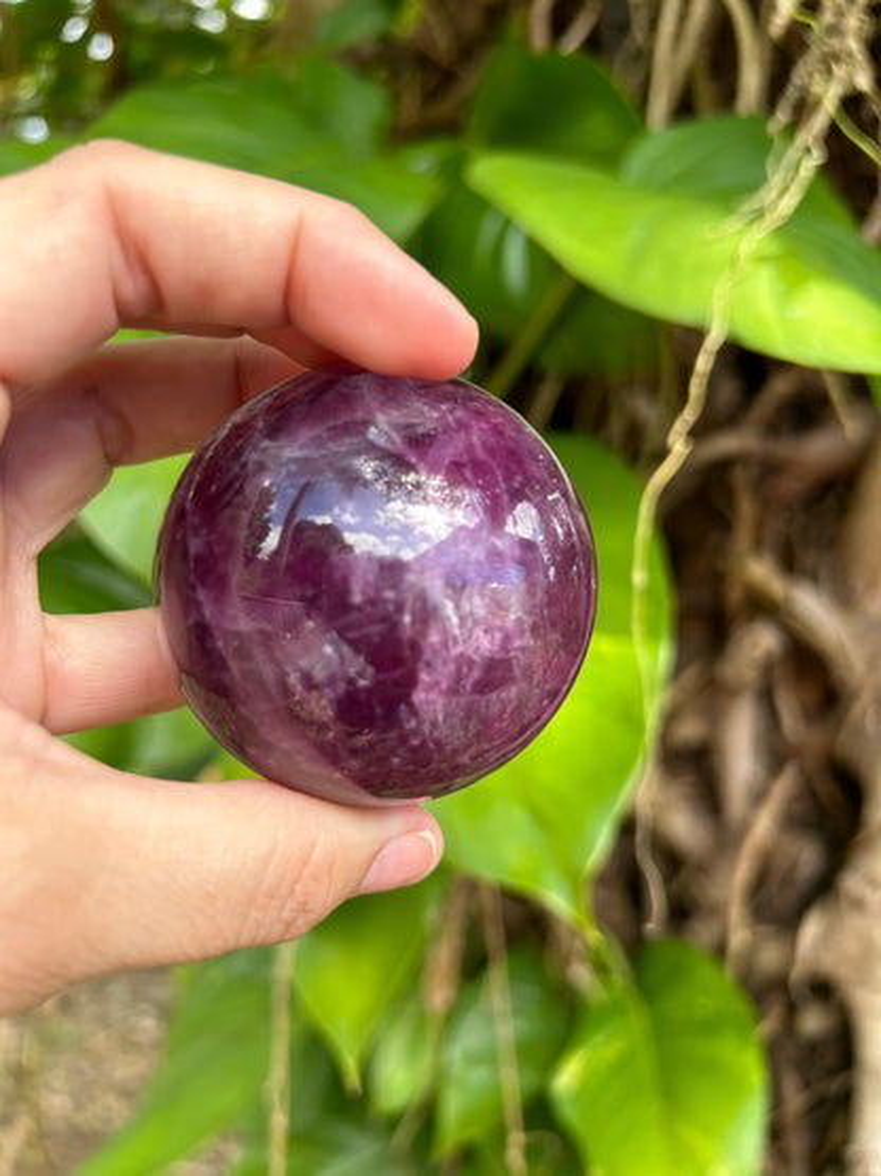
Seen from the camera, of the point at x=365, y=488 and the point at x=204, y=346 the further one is the point at x=204, y=346.
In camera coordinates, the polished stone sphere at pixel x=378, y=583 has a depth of 22 centimeters.
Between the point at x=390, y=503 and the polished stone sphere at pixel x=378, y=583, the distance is 1 centimeter.
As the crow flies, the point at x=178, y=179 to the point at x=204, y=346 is 5 centimeters.
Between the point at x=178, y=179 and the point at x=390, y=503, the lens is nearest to the point at x=390, y=503.
